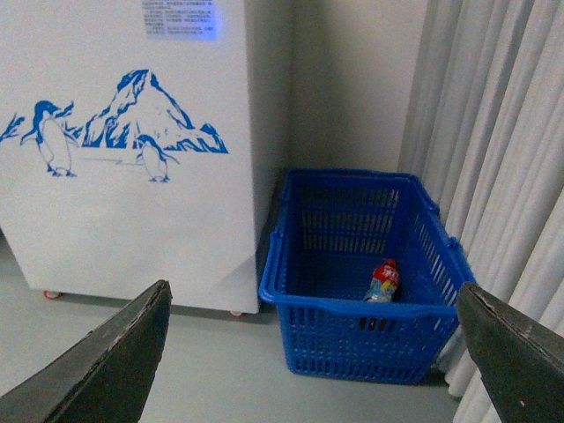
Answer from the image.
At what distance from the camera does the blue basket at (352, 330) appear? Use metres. Roughly 0.600 m from the viewpoint.
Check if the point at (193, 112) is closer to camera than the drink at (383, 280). Yes.
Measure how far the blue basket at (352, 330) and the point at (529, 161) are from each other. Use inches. Somewhere around 14.3 in.
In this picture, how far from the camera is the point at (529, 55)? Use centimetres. It's about 42.7 cm away.
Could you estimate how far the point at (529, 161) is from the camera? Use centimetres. The depth is 42.5 cm.
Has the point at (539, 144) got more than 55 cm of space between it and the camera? No.
